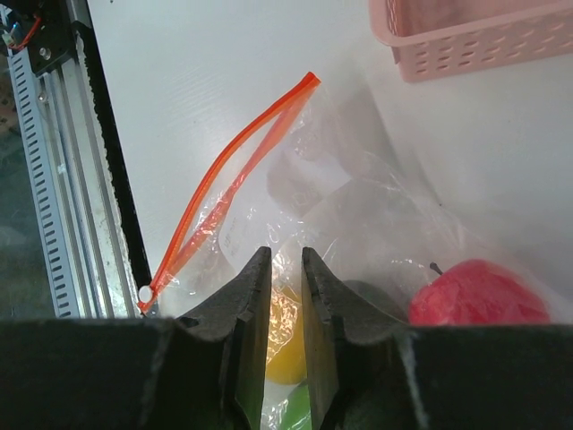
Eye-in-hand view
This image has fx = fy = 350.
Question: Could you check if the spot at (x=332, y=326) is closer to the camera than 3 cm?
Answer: no

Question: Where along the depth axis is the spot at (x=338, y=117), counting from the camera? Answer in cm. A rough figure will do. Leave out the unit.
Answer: 31

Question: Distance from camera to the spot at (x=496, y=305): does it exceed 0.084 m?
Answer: yes

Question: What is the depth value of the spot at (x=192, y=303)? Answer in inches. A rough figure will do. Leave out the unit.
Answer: 14

